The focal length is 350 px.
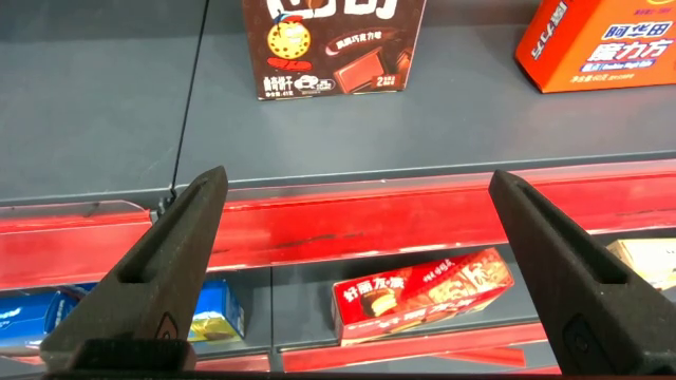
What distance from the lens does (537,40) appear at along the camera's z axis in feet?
0.707

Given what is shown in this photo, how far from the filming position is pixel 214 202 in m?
0.110

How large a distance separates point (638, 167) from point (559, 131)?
44 mm

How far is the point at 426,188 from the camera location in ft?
0.587

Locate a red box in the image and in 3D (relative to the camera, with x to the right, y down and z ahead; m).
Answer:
(424, 296), at (0.115, 0.141, 0.453)

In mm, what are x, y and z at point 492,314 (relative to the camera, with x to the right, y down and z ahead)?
(251, 201, 552)

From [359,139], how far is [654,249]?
1.584 feet

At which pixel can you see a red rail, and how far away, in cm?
[369,221], 18.6 cm

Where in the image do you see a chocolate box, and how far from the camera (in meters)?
(337, 48), 0.184 meters

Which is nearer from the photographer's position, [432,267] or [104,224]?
[104,224]

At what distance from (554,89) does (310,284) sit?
0.452 meters

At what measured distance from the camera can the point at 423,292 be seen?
17.91 inches

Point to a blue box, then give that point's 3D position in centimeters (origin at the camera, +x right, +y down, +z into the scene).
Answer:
(211,310), at (-15.5, 15.1, 42.6)

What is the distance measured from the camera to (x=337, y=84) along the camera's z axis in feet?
0.671

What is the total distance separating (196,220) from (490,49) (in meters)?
0.235

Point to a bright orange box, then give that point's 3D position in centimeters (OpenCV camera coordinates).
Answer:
(602, 42), at (14.9, -8.2, 19.2)

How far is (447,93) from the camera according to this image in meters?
0.216

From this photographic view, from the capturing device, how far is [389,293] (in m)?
0.454

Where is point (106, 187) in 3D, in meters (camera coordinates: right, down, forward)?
(-0.117, -0.001, 0.173)

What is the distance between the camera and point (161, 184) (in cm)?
17.5

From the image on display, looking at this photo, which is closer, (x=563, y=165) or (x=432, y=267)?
(x=563, y=165)
